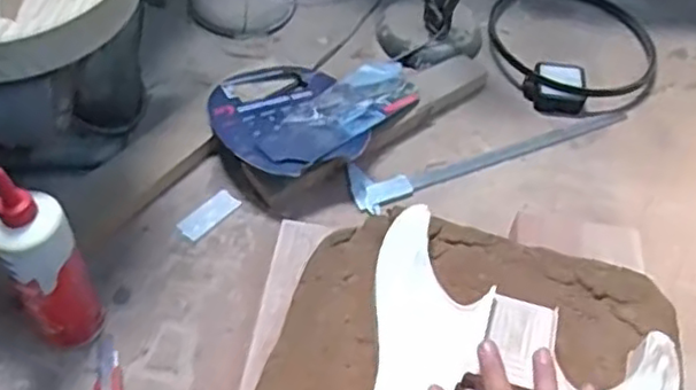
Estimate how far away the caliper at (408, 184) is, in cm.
92.3
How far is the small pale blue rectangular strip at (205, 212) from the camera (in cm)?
86.8
